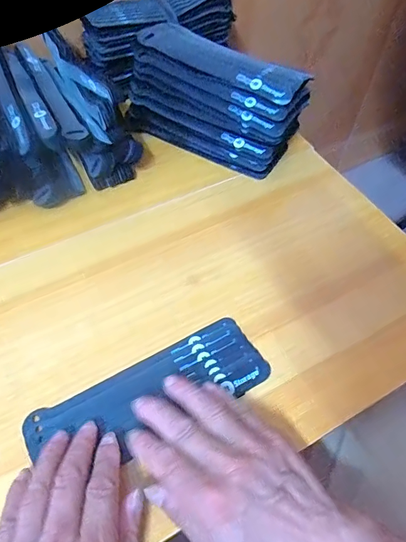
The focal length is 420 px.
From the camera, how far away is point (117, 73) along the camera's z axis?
51.3cm

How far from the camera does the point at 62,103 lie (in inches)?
18.77

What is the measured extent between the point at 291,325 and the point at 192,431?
0.151 meters

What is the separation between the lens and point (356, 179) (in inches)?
54.45

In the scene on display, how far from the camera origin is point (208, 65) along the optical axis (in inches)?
18.59

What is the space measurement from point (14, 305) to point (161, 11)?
0.426 m

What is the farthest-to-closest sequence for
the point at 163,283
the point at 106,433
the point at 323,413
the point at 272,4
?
1. the point at 272,4
2. the point at 163,283
3. the point at 323,413
4. the point at 106,433

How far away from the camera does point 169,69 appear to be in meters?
0.490

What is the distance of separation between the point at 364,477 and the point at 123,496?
8.26 inches

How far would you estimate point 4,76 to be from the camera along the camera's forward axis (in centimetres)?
48.5

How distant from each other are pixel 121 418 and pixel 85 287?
145 millimetres

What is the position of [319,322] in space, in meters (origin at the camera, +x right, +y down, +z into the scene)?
(0.113, 0.050, 0.403)

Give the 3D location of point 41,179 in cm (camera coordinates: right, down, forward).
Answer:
(-18.0, -10.2, 46.4)

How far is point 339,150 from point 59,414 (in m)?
1.266

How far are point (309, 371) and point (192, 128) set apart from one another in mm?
323

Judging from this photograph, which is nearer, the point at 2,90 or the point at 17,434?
the point at 17,434

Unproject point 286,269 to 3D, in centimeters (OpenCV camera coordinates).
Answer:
(8.7, -0.2, 43.4)

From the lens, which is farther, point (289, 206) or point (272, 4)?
point (272, 4)

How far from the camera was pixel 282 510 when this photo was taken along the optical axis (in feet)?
0.847

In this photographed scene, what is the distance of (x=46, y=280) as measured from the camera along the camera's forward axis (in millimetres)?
423

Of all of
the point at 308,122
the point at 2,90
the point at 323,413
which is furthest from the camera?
the point at 308,122

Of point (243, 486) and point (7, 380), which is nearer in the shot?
point (243, 486)

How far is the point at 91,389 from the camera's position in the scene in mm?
365
